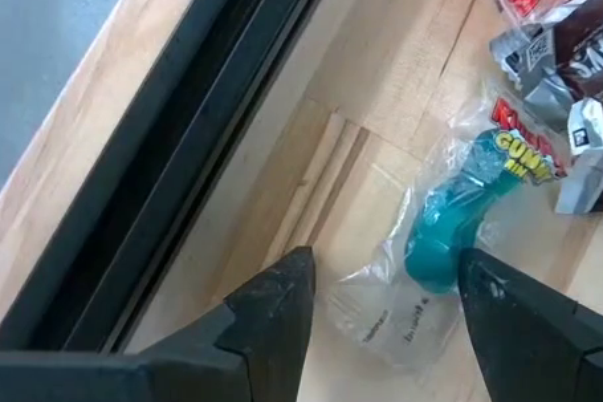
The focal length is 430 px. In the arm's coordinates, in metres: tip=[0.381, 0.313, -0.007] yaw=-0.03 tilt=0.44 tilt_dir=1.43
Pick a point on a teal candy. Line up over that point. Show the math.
Teal candy: pixel (457, 203)
Going straight down, the gripper lands at: (392, 271)
Offset right in the image ≈ 0.015 m
Offset up in the image ≈ 0.016 m
Image right, in the arm's axes = (cos(yaw), sin(yaw)) = (cos(-0.03), sin(-0.03)) = (1.000, -0.030)
Image up, in the arm's axes = (-sin(yaw), cos(yaw)) = (0.030, 1.000)
Move = offset right × image right + offset up × image up = 0.015 × (1.000, -0.030) + 0.016 × (0.030, 1.000) = (0.015, 0.016) m
New position = tip + move = (0.381, 0.313) + (0.015, 0.016) = (0.396, 0.329) m
Length of the move = √(0.015² + 0.016²) = 0.022 m
Lined up already (within 0.02 m)? 0.022 ≥ 0.02, so no
